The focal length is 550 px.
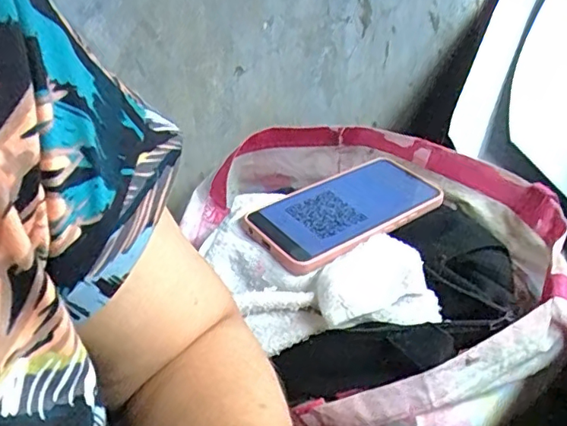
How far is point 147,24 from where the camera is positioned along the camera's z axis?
1.829 ft

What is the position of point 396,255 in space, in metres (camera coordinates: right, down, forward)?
(0.085, 0.032, 0.418)

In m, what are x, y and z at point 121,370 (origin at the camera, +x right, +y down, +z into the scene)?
(-0.077, 0.075, 0.263)

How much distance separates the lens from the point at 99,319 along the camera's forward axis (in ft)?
0.798

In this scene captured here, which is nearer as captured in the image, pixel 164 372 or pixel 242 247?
pixel 164 372

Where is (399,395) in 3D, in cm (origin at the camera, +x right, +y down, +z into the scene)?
(7.2, 11.4, 34.5)

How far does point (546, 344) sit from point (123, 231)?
0.296 metres

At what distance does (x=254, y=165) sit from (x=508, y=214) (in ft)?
0.888

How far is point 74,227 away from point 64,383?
59mm

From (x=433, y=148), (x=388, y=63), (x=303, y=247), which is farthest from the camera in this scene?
(x=388, y=63)

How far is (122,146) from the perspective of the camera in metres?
0.232

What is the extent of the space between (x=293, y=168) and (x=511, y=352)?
309 millimetres

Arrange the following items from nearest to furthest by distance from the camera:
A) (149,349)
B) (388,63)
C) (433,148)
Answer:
(149,349)
(433,148)
(388,63)

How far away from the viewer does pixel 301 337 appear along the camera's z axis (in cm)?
38.6

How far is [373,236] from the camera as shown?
0.438m

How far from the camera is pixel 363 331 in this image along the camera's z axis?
0.373 metres

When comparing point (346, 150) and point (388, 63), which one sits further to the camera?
point (388, 63)

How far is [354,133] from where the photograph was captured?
0.572 m

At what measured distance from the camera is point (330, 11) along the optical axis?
0.771m

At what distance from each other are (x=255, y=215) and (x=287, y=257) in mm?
52

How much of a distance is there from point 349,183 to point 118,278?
0.288m

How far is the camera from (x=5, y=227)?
0.183 metres
